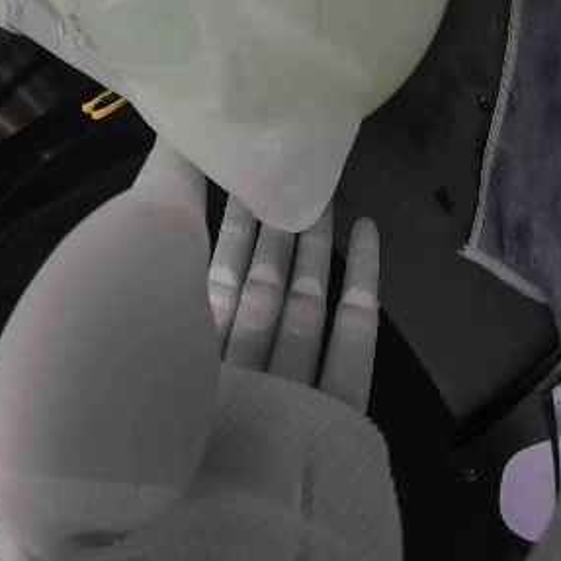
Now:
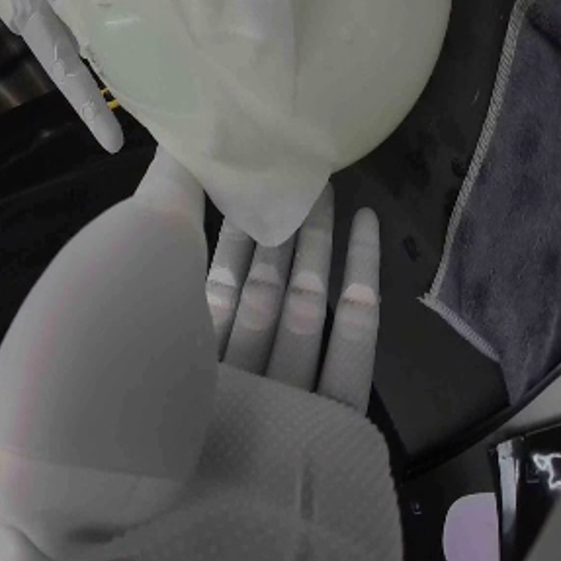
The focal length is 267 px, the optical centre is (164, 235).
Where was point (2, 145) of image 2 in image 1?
[5, 174]
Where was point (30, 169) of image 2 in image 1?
[34, 193]
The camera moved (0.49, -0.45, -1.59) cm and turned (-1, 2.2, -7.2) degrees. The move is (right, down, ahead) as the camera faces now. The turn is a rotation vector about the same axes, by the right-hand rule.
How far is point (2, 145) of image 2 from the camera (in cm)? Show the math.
Match in image 1: (5, 174)
Lens distortion: too large to triangulate
Depth: about 103.1 cm
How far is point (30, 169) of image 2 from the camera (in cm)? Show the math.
Match in image 1: (34, 193)
Lens distortion: too large to triangulate
Depth: about 101.8 cm
